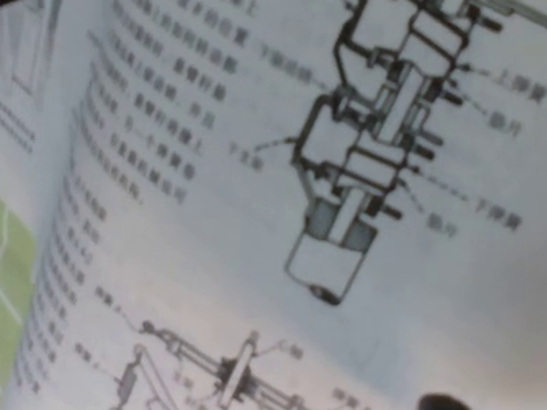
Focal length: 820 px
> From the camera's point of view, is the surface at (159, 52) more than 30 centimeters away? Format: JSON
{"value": false}
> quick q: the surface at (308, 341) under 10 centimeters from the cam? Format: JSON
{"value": false}
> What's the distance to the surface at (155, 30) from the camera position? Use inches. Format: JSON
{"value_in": 7.1}
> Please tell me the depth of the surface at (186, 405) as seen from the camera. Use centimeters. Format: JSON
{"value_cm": 18.2}
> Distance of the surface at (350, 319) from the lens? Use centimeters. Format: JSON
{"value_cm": 15.3}
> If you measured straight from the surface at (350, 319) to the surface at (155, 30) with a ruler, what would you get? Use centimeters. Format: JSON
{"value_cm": 7.6}
